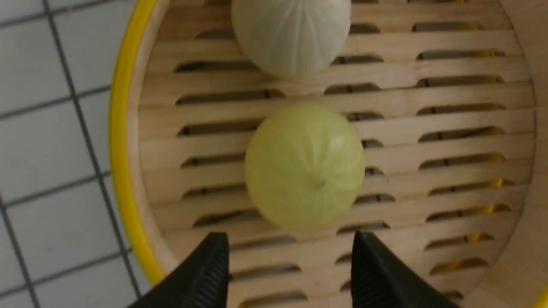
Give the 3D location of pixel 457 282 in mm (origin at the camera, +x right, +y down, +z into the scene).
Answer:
(96, 65, 206)

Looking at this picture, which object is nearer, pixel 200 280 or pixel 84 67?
pixel 200 280

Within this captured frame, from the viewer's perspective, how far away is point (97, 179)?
20.3 centimetres

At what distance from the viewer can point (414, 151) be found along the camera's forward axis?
0.648 ft

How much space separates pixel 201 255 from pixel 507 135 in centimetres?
18.5

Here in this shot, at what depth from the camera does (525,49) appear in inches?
8.15

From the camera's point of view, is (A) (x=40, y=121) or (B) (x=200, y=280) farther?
(A) (x=40, y=121)

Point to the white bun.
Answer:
(290, 34)

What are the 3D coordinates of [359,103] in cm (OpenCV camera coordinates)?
(4.1, -2.7, 19.1)

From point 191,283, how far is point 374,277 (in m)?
0.05

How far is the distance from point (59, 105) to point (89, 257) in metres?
0.08

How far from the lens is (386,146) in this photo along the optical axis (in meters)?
0.20

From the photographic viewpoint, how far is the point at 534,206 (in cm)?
20.6

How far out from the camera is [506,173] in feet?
0.69

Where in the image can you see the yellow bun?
(304, 167)

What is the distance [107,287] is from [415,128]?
0.590 feet

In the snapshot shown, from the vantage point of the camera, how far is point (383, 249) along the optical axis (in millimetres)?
103

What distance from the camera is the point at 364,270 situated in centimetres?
11.1
